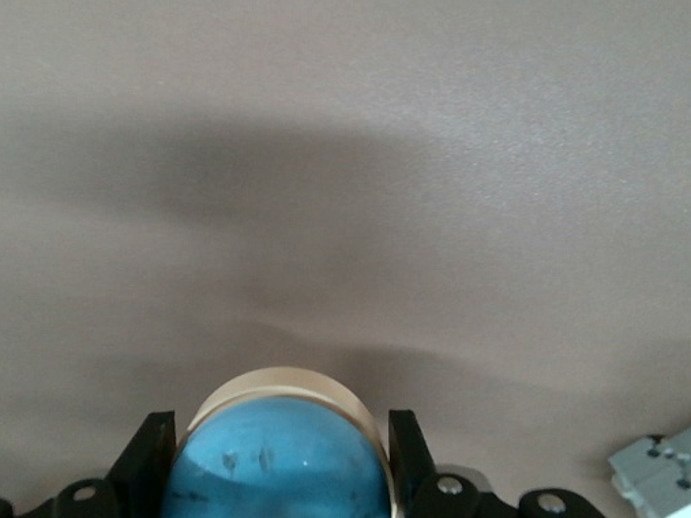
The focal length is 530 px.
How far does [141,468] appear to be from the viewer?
12.4 cm

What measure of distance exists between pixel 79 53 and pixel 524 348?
0.616 ft

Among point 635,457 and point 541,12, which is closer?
point 541,12

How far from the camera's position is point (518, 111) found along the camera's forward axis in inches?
6.93

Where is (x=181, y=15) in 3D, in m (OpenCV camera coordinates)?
(-0.056, -0.083, 0.173)

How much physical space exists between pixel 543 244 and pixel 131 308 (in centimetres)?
14.9

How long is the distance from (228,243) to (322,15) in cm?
8.4

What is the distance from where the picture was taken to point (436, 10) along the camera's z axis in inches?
6.72

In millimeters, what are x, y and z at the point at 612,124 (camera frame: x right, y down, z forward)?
(88, -44, 176)

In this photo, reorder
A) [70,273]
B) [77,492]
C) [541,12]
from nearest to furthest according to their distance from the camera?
[77,492], [541,12], [70,273]

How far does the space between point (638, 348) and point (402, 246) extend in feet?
0.295

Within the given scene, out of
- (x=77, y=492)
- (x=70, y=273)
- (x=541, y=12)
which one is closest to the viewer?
(x=77, y=492)

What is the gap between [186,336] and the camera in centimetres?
19.4

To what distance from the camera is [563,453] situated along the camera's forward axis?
0.199m

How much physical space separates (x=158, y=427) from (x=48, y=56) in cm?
13.3

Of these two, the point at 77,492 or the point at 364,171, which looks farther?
the point at 364,171

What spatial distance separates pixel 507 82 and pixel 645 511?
0.476ft

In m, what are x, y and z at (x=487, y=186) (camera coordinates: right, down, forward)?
(0.048, -0.025, 0.181)

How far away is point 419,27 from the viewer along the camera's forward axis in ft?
0.564

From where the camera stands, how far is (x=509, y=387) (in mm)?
194

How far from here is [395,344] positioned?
0.192 m

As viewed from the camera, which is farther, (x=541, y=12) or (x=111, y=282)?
(x=111, y=282)

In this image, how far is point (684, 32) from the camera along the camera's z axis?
17.0 centimetres
